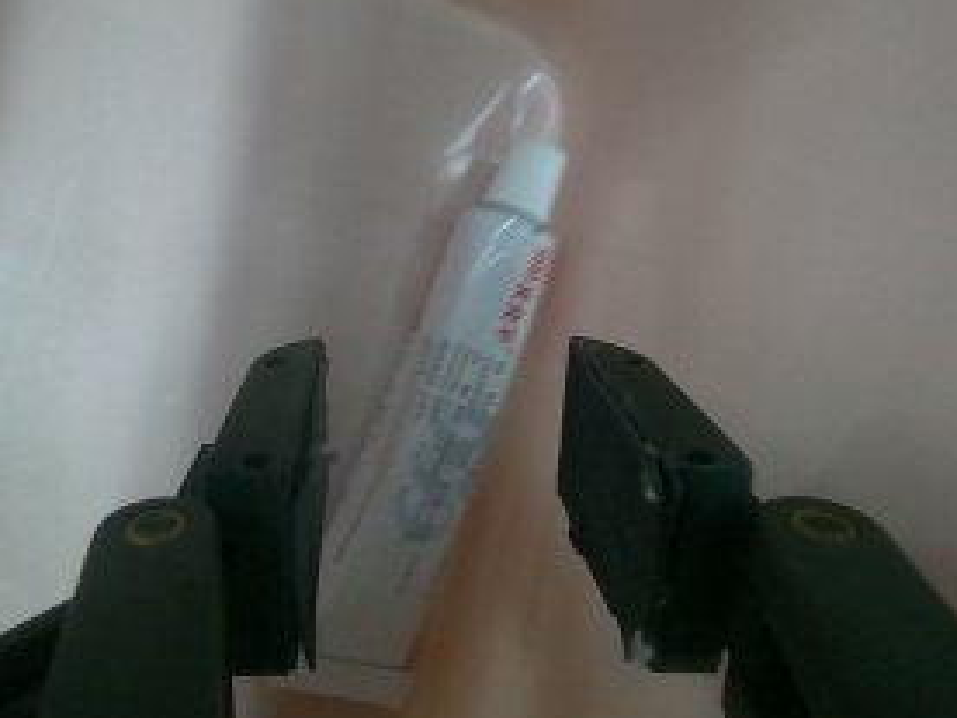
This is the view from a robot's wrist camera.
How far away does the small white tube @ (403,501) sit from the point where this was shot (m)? 0.168 m
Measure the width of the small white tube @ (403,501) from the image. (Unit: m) 0.024 m
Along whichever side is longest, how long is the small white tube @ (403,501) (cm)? 12.6 cm
